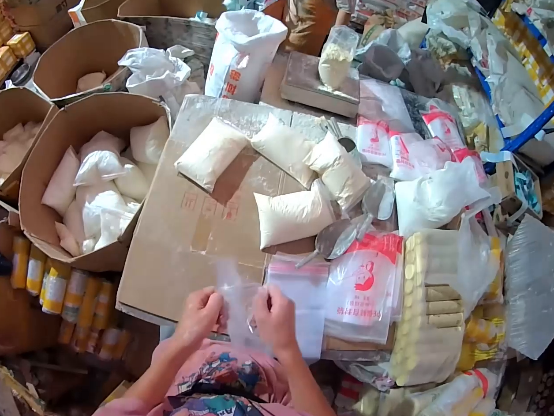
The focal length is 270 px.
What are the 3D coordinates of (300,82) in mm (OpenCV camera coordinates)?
(116, -528, 1069)

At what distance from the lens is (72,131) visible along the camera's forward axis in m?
1.041

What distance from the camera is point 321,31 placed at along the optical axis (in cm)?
136.6

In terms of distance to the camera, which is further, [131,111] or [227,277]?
[131,111]

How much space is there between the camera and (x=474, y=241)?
85.6cm

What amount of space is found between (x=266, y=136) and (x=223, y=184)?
241mm

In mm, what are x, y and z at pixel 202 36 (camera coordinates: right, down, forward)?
(-423, -1034, 1361)

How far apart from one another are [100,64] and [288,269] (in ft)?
6.596

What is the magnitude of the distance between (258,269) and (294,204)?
0.244m

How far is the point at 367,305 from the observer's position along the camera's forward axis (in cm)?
86.3

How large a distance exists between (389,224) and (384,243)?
0.480 feet

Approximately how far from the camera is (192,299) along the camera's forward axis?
1.351 feet

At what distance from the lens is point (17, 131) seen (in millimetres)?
1180

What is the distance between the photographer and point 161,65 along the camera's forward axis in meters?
1.159

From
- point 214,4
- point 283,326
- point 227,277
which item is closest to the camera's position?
point 283,326

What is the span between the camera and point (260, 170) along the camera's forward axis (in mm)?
996

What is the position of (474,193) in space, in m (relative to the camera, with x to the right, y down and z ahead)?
(0.803, -0.035, 0.877)

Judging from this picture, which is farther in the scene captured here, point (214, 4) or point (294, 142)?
point (214, 4)

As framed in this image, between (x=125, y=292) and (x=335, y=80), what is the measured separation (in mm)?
1142

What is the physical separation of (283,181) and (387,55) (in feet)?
4.979

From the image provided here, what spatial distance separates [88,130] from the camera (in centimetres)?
115.3

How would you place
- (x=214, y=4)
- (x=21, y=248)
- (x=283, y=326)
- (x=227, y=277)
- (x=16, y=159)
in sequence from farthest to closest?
(x=214, y=4) → (x=16, y=159) → (x=21, y=248) → (x=227, y=277) → (x=283, y=326)

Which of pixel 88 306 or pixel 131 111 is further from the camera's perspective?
pixel 131 111
